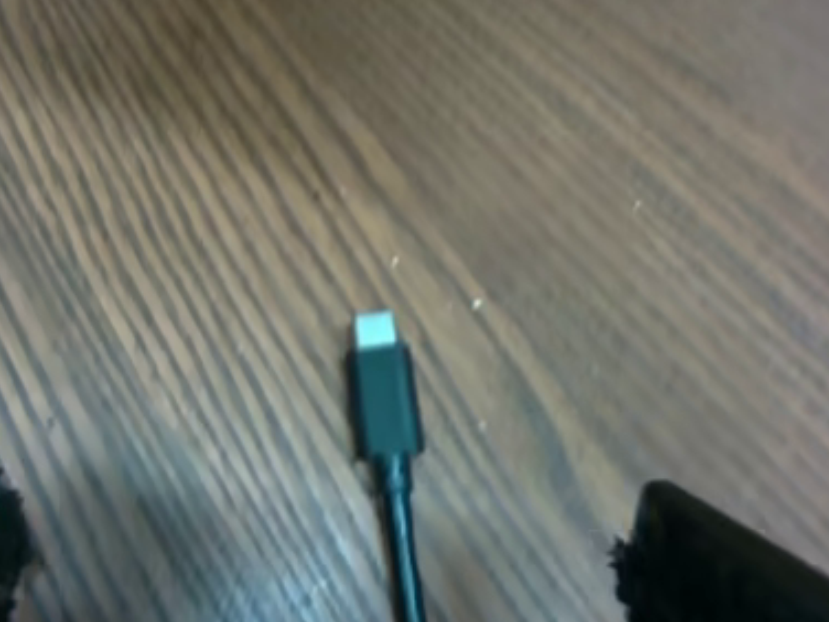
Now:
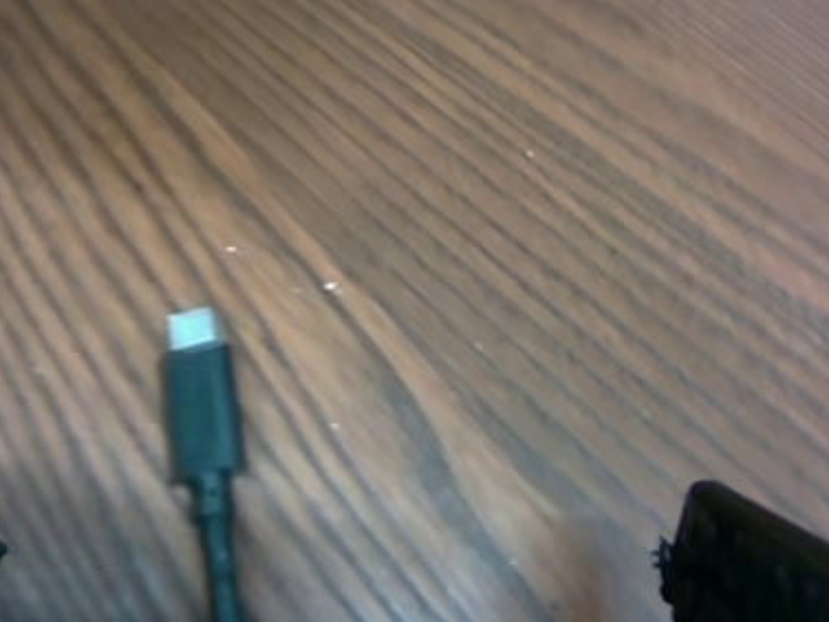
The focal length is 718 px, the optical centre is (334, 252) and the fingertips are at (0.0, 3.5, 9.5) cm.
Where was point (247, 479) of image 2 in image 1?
[418, 462]
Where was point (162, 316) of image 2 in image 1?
[343, 314]
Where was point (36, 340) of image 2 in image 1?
[237, 322]
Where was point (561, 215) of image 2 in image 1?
[662, 262]
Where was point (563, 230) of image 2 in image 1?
[664, 276]
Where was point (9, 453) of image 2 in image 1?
[220, 418]
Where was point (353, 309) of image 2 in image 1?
[495, 326]
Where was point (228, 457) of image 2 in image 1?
[410, 442]
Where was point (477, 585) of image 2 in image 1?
[594, 571]
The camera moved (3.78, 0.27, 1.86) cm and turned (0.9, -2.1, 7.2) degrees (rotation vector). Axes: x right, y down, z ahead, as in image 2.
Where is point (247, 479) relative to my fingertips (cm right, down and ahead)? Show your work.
In image 1: (418, 462)
Lens distortion: small
With the camera's turn undone = (418, 462) rotated by (-0.9, 2.1, -7.2) degrees = (472, 462)
Shift in x = 472 − 247 = 225 px
Pixels from centre = 472 − 334 = 138 px
Depth = (focal length × move right − pixels from centre × move ahead) / shift = (718 × 3.78 − 138 × 1.86) / 225 = (2714.04 − 256.68) / 225 = 2457.36 / 225 = 10.9 cm
Right of the camera = (x − centre x) × depth / focal length = (247 − 334) × 10.9 / 718 = -1.3 cm
Down from the camera = (y − centre y) × depth / focal length = (479 − 252) × 10.9 / 718 = 3.4 cm
From the fingertips = (right, down, depth) − fingertips = (-1.3, 3.4, 10.9) − (0.0, 3.5, 9.5) = (-1.3, -0.1, 1.4) cm
Between the fingers? maybe
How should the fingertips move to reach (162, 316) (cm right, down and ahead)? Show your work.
In image 1: (343, 314)
Lens distortion: small
With the camera's turn undone = (343, 314) rotated by (-0.9, 2.1, -7.2) degrees = (378, 322)
Shift in x = 378 − 162 = 216 px
Pixels from centre = 378 − 334 = 44 px
Depth = (focal length × move right − pixels from centre × move ahead) / shift = (718 × 3.78 − 44 × 1.86) / 216 = (2714.04 − 81.84) / 216 = 2632.2 / 216 = 12.2 cm
Right of the camera = (x − centre x) × depth / focal length = (162 − 334) × 12.2 / 718 = -2.9 cm
Down from the camera = (y − centre y) × depth / focal length = (316 − 252) × 12.2 / 718 = 1.1 cm
From the fingertips = (right, down, depth) − fingertips = (-2.9, 1.1, 12.2) − (0.0, 3.5, 9.5) = (-2.9, -2.4, 2.7) cm
Between the fingers? no
